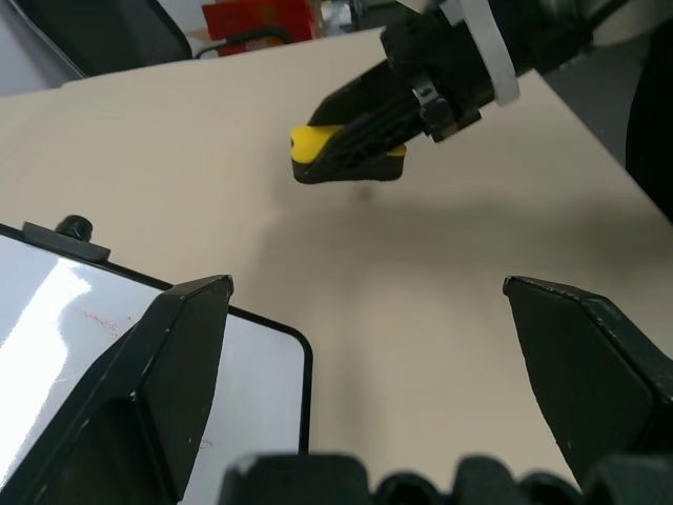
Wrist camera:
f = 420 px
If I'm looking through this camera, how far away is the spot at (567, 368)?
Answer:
around 0.078 m
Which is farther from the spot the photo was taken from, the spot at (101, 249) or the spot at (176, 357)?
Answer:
the spot at (101, 249)
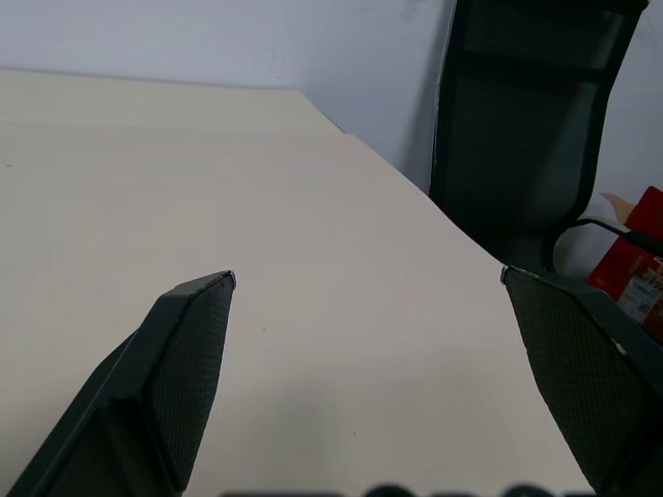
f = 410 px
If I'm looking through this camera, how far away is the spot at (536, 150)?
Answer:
around 0.857 m
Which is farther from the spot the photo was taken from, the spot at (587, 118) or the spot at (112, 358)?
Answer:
the spot at (587, 118)
